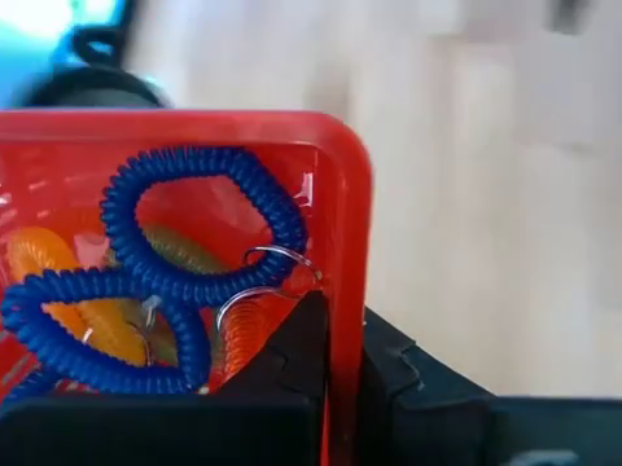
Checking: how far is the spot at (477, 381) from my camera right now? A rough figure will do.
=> 31 cm
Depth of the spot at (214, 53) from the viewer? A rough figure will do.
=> 46 cm
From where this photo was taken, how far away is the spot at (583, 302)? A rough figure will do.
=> 30 cm
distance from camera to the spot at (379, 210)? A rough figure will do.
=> 36 cm
